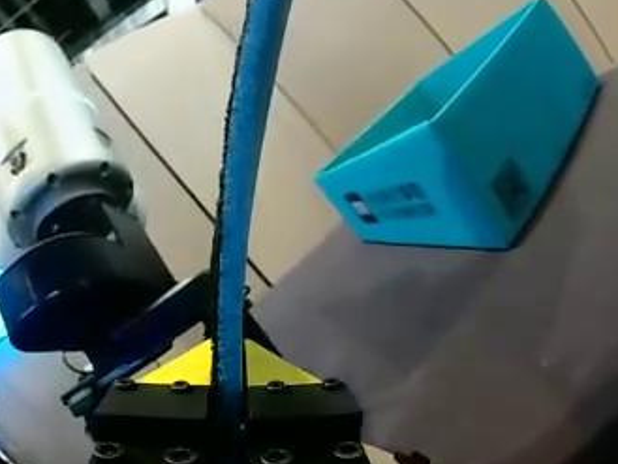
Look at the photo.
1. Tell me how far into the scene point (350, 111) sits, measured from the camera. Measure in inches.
The camera is 74.0 inches from point (350, 111).
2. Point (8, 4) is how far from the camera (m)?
Roughly 3.336 metres from the viewpoint.
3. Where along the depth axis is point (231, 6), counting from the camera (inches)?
It's about 68.6 inches away.
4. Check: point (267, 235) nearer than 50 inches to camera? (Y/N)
N
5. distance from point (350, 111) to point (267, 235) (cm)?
My estimate is 74.3 centimetres.
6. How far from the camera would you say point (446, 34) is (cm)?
Depth: 172.6 centimetres.
